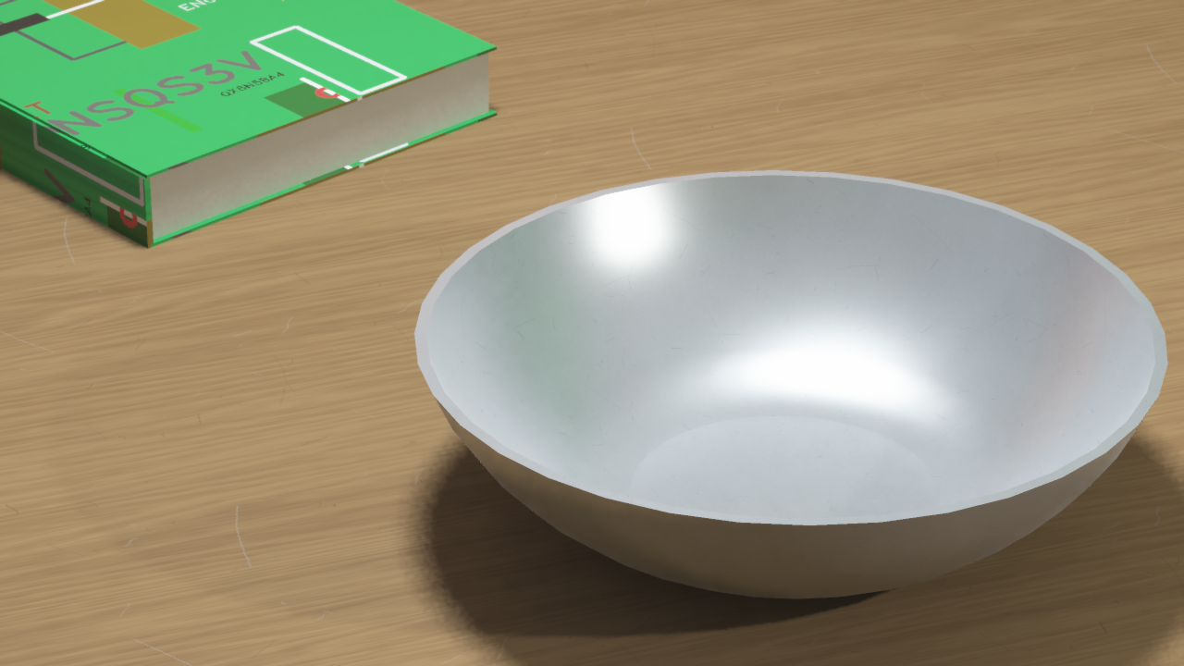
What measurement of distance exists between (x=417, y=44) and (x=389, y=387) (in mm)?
172

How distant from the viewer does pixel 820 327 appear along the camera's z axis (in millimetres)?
1042

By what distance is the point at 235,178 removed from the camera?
1.134 meters

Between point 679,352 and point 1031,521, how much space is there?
145mm

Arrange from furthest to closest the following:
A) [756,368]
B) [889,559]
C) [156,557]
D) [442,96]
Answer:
[442,96] → [756,368] → [156,557] → [889,559]

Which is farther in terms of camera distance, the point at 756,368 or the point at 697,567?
the point at 756,368

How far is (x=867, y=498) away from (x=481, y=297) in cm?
11.0

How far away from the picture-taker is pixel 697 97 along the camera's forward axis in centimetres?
120.8

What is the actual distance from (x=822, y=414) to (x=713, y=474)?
0.138 feet

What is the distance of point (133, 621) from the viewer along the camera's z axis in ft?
3.099

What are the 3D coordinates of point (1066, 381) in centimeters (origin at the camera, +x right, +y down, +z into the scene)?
(11.9, 1.2, 99.9)

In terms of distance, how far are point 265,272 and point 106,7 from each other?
0.145 metres

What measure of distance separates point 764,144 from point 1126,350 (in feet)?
0.725

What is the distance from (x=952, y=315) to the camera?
1.032 metres

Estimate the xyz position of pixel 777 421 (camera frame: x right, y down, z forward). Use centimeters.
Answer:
(4.8, 2.3, 102.3)

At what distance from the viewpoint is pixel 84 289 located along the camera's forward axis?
1.096m

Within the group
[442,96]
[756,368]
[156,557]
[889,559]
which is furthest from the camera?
[442,96]

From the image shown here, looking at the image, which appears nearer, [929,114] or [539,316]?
[539,316]

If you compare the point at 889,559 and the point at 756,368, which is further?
the point at 756,368

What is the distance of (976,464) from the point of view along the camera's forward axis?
1.000 m

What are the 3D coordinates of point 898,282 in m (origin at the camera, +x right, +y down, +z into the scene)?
(0.080, -0.013, 1.041)

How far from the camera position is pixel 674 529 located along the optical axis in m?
0.899

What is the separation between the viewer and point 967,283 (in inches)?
40.66
